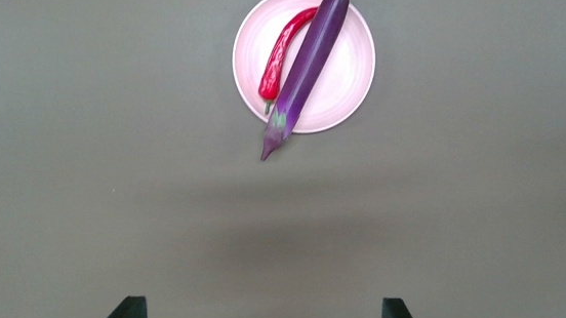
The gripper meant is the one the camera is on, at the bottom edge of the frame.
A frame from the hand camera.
Looking at the wrist camera feed, what's the up/down separation between the purple eggplant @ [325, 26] and the gripper's pointing line in inches? Round it. Leave out the unit. Count down as positive. -8
Looking at the wrist camera feed, what's the up/down separation between the plate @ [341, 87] and the gripper's pointing line in inches? Round it. Leave out the unit. Use signs: + is down. -5
Looking at the wrist camera feed, what's the up/down separation between the red chili pepper and the gripper's pointing line in inches? Round it. Leave out the unit. Positive means down. -5
